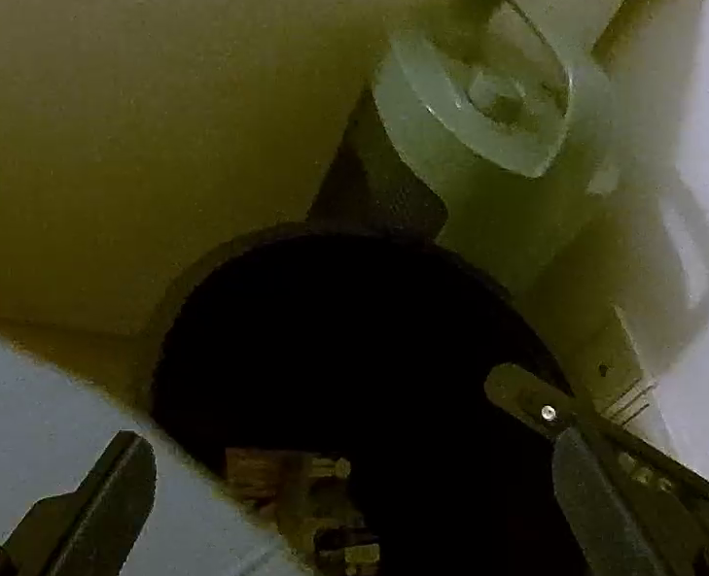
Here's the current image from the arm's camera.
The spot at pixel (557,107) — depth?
0.375 meters
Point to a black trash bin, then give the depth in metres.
(417,331), 0.433 meters
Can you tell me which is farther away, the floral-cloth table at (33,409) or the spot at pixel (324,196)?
no floral-cloth table in this image
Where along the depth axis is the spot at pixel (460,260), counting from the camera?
0.399 meters
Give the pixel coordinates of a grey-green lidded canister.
(493,116)
